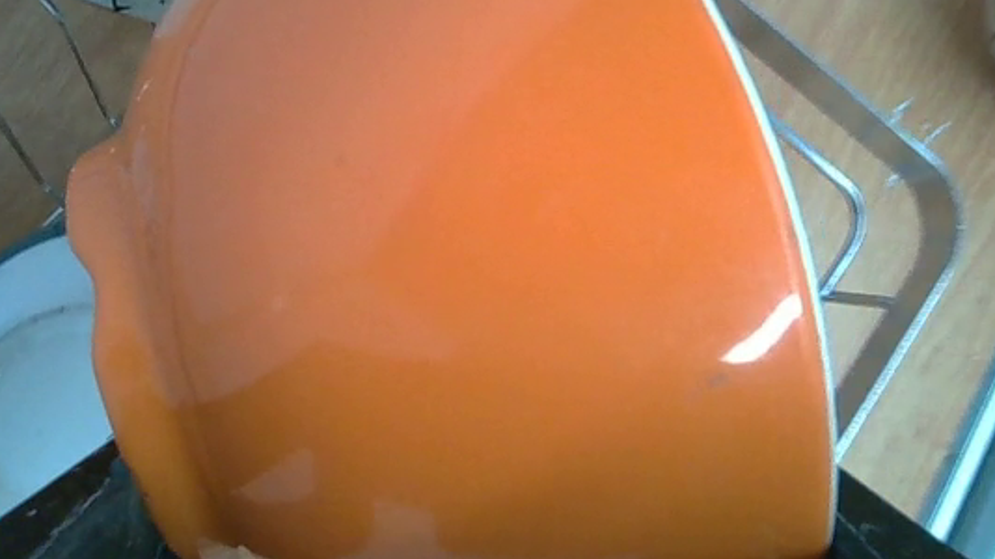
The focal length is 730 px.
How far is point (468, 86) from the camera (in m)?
0.056
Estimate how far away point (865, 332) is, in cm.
30.2
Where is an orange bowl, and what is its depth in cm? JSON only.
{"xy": [436, 231], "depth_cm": 5.5}
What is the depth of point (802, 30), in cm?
32.3
